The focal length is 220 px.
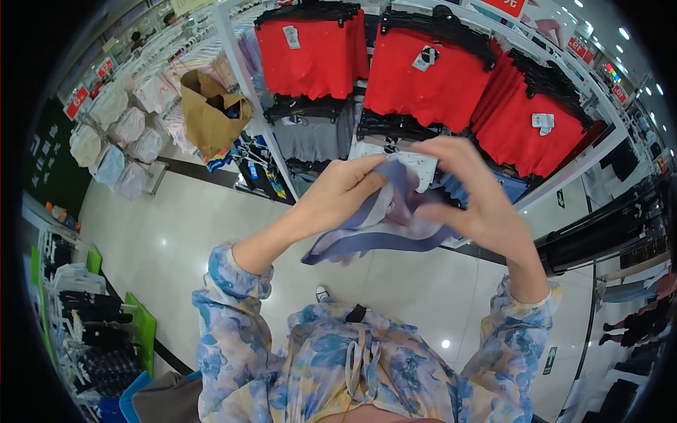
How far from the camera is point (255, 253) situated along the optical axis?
0.241 meters

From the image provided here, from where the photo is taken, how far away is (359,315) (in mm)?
462

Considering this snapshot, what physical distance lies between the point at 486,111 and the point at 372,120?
0.388 metres

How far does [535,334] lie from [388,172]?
32.5cm

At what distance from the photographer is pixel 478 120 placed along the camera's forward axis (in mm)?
552

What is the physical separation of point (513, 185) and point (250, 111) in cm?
100.7

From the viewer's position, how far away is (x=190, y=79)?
441 millimetres

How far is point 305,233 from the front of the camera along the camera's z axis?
9.11 inches

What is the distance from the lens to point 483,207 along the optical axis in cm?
17.5

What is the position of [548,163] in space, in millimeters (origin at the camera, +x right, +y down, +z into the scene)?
(646, -200, 481)

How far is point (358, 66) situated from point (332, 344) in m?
0.723

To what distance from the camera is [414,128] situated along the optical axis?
705 millimetres

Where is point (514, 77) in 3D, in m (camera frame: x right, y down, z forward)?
(0.419, -0.380, 0.347)

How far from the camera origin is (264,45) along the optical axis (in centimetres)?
45.2

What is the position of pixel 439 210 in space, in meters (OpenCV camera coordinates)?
(0.086, -0.013, 0.208)

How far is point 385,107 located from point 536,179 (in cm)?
65.2

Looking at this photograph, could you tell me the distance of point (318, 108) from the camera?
682 mm
